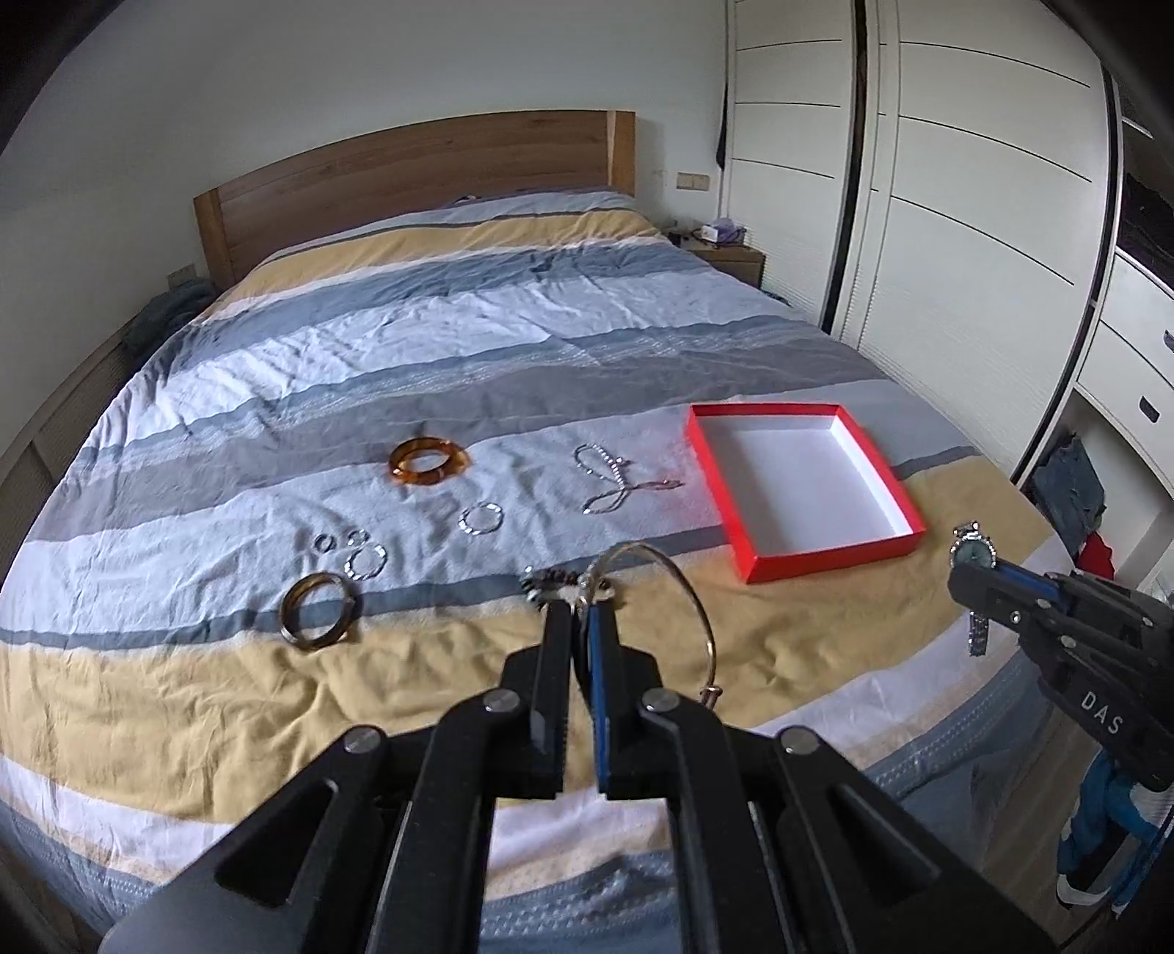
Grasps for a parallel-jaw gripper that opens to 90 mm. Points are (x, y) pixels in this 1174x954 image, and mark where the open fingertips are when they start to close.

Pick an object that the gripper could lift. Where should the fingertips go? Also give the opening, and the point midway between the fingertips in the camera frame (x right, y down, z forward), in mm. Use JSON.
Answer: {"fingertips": [[679, 476], [727, 473]], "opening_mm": 51, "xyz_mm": [123, -19, 440]}

